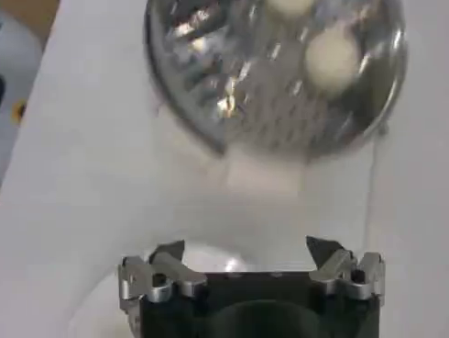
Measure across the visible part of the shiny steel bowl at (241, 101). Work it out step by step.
Actual size: about 27.4 cm
Opposite edges: (155, 80), (402, 80)
Size in pixels = 402 - 155 = 247 px
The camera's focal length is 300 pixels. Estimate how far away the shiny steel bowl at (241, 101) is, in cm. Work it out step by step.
Depth = focal length * actual size / size in pixels = 300 * 27.4 / 247 = 33.3 cm
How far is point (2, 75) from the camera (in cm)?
84.7
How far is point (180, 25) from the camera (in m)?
0.335
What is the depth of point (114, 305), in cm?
40.5
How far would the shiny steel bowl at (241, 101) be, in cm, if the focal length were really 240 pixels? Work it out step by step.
Depth = focal length * actual size / size in pixels = 240 * 27.4 / 247 = 26.6 cm
